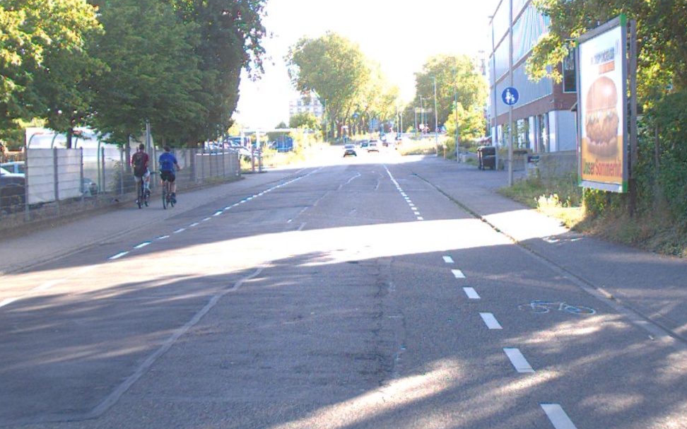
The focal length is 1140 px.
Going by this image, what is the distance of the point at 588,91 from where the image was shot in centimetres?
2178

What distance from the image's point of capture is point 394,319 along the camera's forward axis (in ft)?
34.8

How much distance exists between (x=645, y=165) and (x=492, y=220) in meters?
8.89

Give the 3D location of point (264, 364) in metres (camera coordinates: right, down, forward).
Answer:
(-0.56, 1.02, 8.29)

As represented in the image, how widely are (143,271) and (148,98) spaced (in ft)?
75.4

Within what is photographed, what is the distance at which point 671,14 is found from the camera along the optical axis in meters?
20.1

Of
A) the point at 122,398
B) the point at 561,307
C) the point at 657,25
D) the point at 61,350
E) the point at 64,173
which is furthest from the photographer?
the point at 64,173

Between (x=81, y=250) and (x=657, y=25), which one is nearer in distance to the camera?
(x=657, y=25)

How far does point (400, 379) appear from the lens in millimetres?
7652

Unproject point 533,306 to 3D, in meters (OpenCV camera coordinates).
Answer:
(1.93, 0.89, 11.57)

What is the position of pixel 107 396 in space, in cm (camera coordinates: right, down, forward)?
(-147, 108, 729)

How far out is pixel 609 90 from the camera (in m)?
20.1

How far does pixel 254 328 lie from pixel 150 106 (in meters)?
30.2

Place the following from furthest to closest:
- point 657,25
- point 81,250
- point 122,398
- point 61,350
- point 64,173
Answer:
1. point 64,173
2. point 81,250
3. point 657,25
4. point 61,350
5. point 122,398

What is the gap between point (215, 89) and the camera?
160 feet

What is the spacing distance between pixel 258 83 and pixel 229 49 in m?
3.07

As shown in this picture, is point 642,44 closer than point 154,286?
No

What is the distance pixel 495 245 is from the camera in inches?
794

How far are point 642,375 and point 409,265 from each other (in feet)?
25.9

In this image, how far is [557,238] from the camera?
21.2 metres

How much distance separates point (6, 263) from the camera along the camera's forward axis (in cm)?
1954

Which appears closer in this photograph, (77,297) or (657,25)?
(77,297)

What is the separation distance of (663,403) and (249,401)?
2.57m
